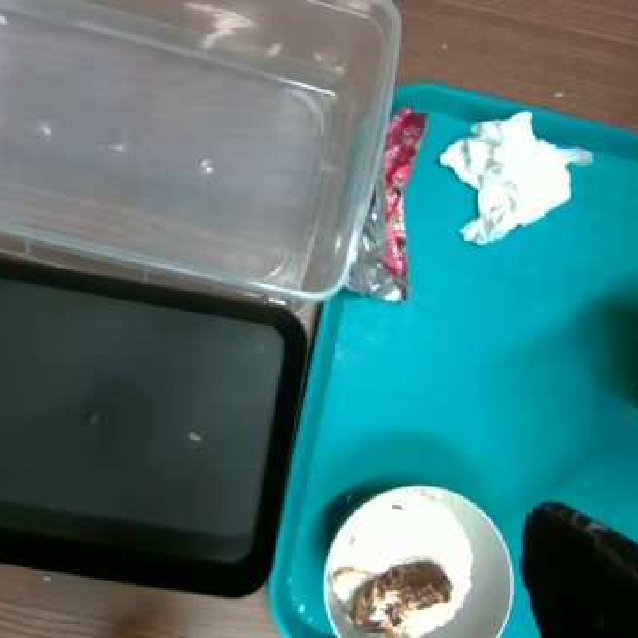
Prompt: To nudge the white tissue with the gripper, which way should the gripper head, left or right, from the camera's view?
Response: right

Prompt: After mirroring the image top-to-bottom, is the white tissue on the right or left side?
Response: right

